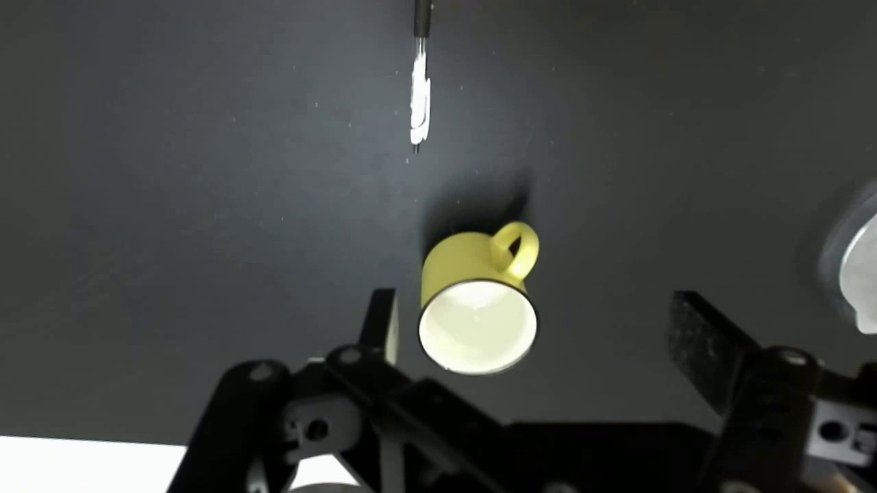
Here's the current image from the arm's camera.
1. What's the actual width across the cup at column 479, row 319 in millimetres? A rough figure will do. Reply in plain English.
A gripper closing on the cup at column 479, row 319 needs an opening of about 82 millimetres.
2. Before I go further, how long is the cup at column 479, row 319 in millimetres? A rough figure will do. Reply in plain English.
In real life, the cup at column 479, row 319 is about 118 millimetres long.
3. If I'm looking through this camera, how far away is the pen in millimetres? A rough figure will do. Reply in plain English.
Looking through the camera, the pen is about 381 millimetres away.
